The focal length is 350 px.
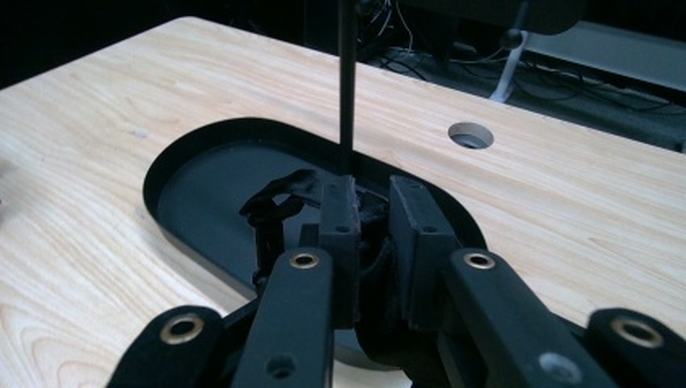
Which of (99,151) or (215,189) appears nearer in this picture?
(215,189)

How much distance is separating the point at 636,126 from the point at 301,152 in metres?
1.733

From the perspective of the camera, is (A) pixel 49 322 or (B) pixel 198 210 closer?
(A) pixel 49 322

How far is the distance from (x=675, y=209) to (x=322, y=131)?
0.341 meters

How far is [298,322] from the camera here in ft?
0.184

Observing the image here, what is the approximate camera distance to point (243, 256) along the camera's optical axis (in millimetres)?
277

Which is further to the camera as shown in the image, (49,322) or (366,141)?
(366,141)

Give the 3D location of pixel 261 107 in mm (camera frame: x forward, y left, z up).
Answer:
(426, 98, 105)

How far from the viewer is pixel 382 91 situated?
0.451 m

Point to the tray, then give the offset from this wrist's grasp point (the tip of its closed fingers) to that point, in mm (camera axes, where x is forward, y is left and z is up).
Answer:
(160, 173), offset (210, 175, 25)

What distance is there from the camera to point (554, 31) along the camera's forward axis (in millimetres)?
169

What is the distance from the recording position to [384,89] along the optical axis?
453 millimetres

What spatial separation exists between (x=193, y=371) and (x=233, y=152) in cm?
33.1

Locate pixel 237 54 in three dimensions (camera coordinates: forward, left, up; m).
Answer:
(0.521, 0.156, 0.208)

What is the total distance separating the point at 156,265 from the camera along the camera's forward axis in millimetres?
272

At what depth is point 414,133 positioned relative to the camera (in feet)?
1.281

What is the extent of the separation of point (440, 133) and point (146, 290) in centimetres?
31.8

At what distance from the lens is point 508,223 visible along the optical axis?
303mm
